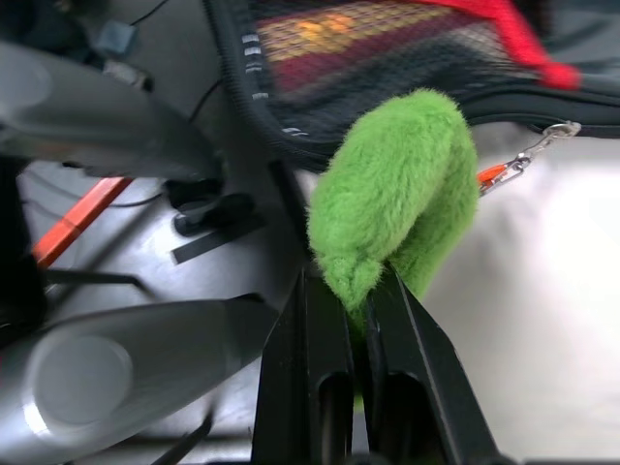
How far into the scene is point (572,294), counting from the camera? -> Estimated at 6.6 inches.
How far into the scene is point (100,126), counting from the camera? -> Estimated at 13.3 inches.
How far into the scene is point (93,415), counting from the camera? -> Estimated at 9.4 inches.
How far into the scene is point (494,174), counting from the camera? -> Estimated at 6.7 inches.
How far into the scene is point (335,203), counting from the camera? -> Estimated at 2.9 inches.
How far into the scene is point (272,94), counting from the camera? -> Estimated at 5.7 inches.
